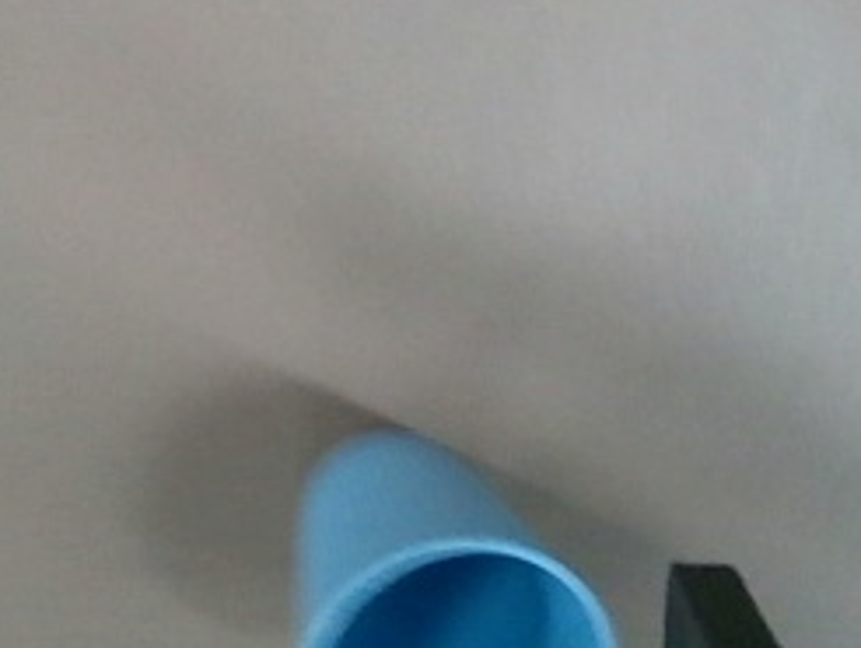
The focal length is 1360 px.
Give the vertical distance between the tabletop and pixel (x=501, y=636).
It's 4.4 cm up.

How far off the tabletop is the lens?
The camera is at 40.4 cm.

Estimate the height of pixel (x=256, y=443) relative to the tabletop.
It's 0.0 cm up.

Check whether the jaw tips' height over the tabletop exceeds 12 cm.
Yes.

